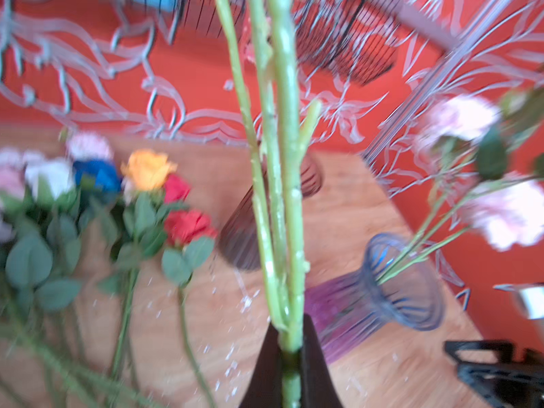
depth order the spot at pixel (170, 392) vs the spot at pixel (196, 159) - farther: spot at pixel (196, 159)
the spot at pixel (145, 158) compared to the spot at pixel (421, 322), nearer: spot at pixel (421, 322)
distance from camera to the spot at pixel (502, 290) (centimeters): 54.8
the spot at pixel (73, 121) distance from viewpoint (centimeters): 47.0
distance between the spot at pixel (483, 156) and the spot at pixel (170, 392) (centimeters): 43.4
viewer distance to the spot at pixel (483, 156) (centimeters): 21.1
3D dist the spot at pixel (73, 121) to the spot at pixel (145, 158) (centimeters): 23.7
